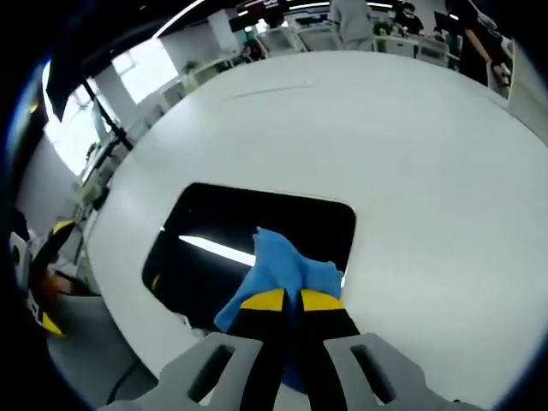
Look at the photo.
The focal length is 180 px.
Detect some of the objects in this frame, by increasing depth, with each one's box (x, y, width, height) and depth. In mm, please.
black glossy tablet: [143, 183, 212, 147]; 169 mm
office chair: [162, 82, 24, 26]; 3192 mm
office chair: [145, 104, 20, 24]; 3228 mm

